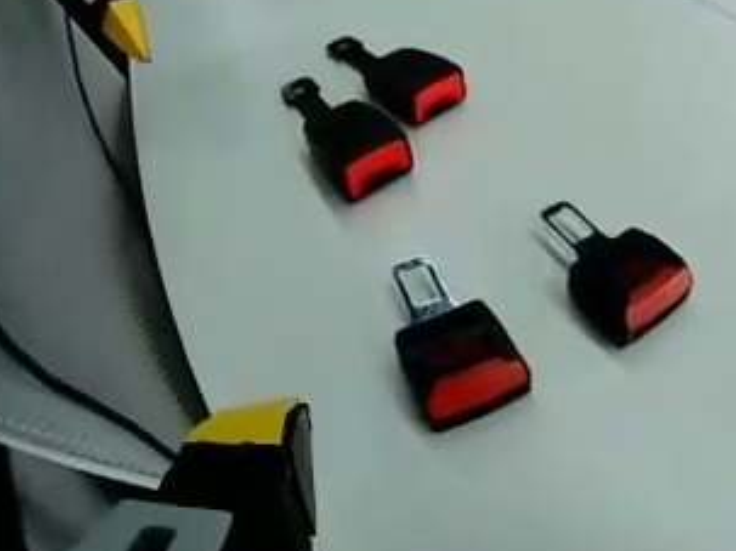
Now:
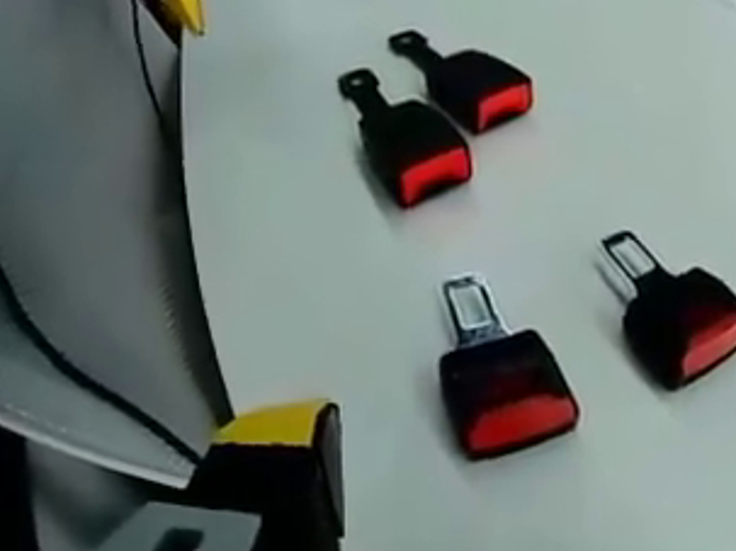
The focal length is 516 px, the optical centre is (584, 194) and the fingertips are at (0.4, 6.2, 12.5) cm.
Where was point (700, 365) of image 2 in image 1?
[645, 319]
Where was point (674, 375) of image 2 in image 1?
[620, 331]
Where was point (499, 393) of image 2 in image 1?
[453, 362]
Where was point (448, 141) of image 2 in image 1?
[388, 136]
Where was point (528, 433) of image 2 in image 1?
[484, 398]
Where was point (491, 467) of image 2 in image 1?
[454, 435]
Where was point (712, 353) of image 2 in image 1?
[655, 306]
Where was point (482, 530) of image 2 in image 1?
[450, 499]
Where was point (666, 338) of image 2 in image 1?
[610, 297]
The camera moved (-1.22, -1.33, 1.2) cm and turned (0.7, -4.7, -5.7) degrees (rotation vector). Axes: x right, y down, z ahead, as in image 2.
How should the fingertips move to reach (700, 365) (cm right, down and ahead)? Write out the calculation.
In image 1: (645, 319)
Lens distortion: too large to triangulate
Estimated depth ≈ 23.6 cm
Right of the camera ≈ 5.6 cm
Down from the camera ≈ 8.3 cm
Offset = (right, down, depth) - fingertips = (5.6, 8.3, 23.6) - (0.4, 6.2, 12.5) = (5.2, 2.1, 11.1) cm
Between the fingers? no
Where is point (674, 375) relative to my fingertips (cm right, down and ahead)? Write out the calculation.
In image 1: (620, 331)
Lens distortion: too large to triangulate
Estimated depth ≈ 23.4 cm
Right of the camera ≈ 4.3 cm
Down from the camera ≈ 8.7 cm
Offset = (right, down, depth) - fingertips = (4.3, 8.7, 23.4) - (0.4, 6.2, 12.5) = (3.9, 2.5, 10.9) cm
Between the fingers? no
